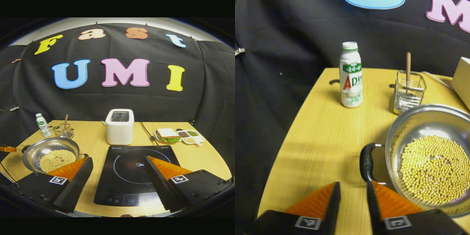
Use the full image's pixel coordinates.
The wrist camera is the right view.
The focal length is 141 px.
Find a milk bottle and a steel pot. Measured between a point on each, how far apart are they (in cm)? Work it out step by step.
Milk bottle: pixel (351, 74), depth ≈ 31.2 cm
Steel pot: pixel (422, 124), depth ≈ 31.3 cm
Difference across the image ≈ 21.6 cm
Depth difference = 31.3 - 31.2 = 0.1 cm
Distance = √(difference across the image² + depth difference²) = √(21.6² + 0.1²) = 21.6 cm
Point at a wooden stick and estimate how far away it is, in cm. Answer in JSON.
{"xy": [408, 63], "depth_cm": 35.6}
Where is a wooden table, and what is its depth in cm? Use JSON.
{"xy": [323, 147], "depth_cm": 29.7}
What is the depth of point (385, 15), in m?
0.442
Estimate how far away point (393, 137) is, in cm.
25.2
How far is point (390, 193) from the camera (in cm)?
11.2
